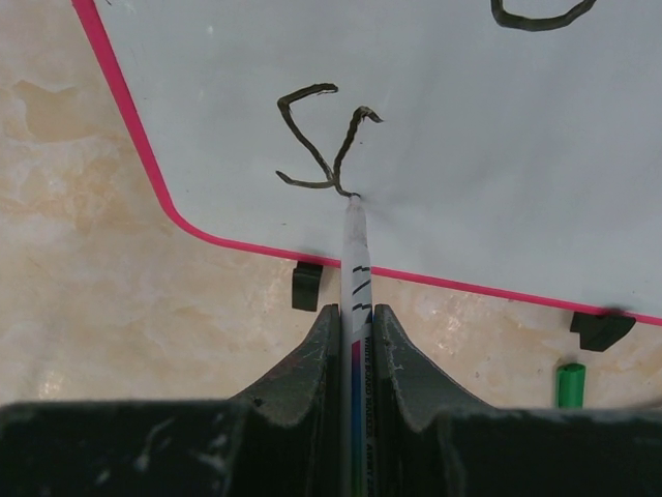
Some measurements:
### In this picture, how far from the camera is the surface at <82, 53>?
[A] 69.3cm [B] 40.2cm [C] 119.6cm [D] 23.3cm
D

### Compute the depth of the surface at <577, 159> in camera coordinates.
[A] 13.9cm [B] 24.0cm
A

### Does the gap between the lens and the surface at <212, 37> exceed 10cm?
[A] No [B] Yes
B

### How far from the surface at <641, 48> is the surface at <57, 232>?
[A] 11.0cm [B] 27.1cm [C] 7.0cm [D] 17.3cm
B

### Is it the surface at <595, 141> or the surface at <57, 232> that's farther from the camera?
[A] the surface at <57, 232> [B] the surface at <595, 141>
A

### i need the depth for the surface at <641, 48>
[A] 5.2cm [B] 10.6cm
B

